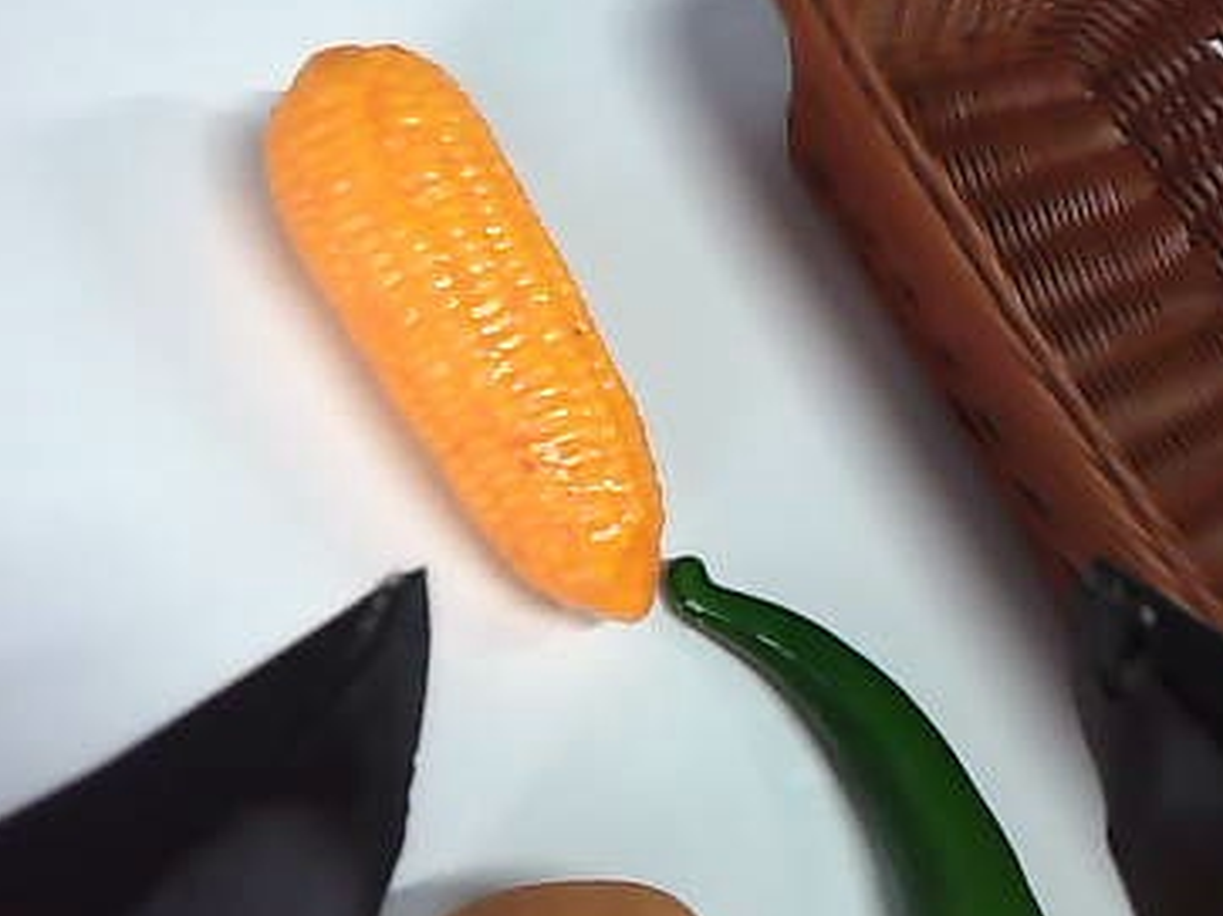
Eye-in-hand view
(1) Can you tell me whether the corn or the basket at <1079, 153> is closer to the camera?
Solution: the corn
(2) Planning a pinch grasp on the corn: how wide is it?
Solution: 0.043m
